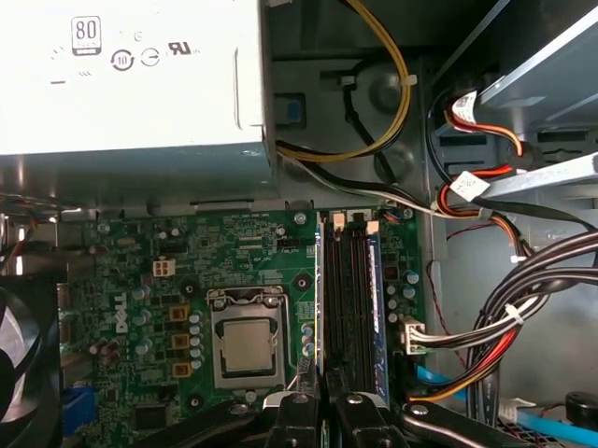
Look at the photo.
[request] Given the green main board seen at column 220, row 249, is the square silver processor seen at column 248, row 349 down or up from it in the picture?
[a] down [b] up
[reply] a
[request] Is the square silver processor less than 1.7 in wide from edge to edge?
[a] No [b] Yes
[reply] b
